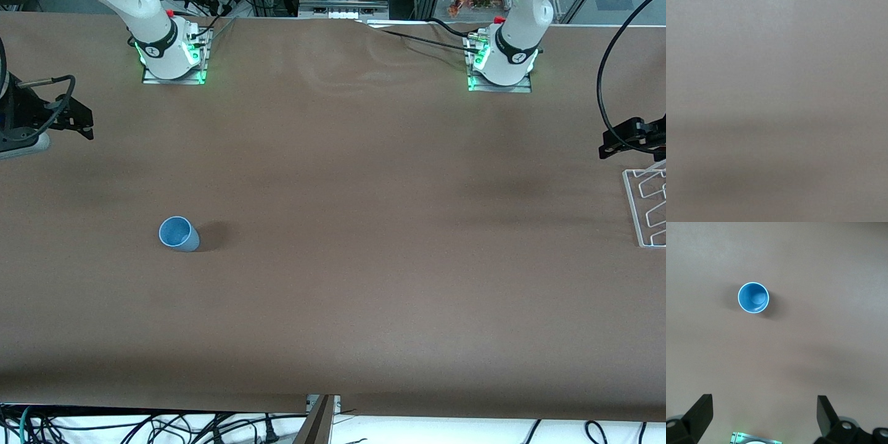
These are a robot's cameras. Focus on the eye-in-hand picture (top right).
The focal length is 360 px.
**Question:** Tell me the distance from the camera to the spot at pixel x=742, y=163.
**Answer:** Around 23.7 in.

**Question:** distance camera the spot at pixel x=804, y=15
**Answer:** 22.2 in, roughly.

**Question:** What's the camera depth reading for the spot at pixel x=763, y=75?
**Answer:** Looks like 22.7 in.

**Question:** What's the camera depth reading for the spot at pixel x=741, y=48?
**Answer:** The spot at pixel x=741, y=48 sits about 22.2 in away.

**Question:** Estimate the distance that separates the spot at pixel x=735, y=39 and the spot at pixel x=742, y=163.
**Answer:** Roughly 8.0 in in a straight line.

